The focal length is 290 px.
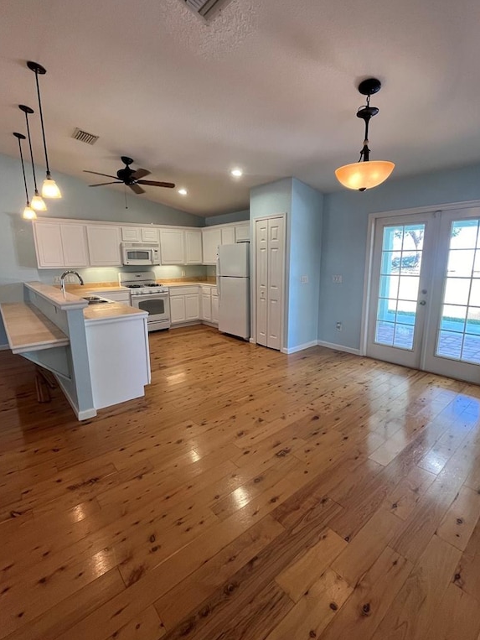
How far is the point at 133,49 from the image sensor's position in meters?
1.99

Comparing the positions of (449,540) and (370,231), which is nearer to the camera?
(449,540)

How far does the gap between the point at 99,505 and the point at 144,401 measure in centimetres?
129

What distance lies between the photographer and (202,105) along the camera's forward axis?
2.57 meters

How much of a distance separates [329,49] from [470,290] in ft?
9.36

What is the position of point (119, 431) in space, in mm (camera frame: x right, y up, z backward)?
(-1041, -955, -2481)

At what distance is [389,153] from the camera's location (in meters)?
3.04

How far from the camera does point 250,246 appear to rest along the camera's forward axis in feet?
15.5

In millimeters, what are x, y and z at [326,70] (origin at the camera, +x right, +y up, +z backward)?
(601, 1746, -1971)

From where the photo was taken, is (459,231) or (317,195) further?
(317,195)

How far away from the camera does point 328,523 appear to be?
162 centimetres

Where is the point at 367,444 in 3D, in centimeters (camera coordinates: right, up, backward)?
(101, -98, -229)

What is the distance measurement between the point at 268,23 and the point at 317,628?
3.04 m

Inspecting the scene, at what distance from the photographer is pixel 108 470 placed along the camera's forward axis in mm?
2031

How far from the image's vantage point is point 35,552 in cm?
146

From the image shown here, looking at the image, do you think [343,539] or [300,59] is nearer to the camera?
[343,539]

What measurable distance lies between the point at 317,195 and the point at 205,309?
10.4 ft

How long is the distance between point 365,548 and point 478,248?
3251 millimetres

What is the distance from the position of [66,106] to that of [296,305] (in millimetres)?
3602

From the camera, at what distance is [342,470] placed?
6.58ft

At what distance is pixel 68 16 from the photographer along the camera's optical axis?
179 cm

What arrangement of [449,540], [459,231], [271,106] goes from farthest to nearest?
[459,231] → [271,106] → [449,540]

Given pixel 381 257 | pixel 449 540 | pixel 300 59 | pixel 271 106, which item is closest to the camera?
pixel 449 540
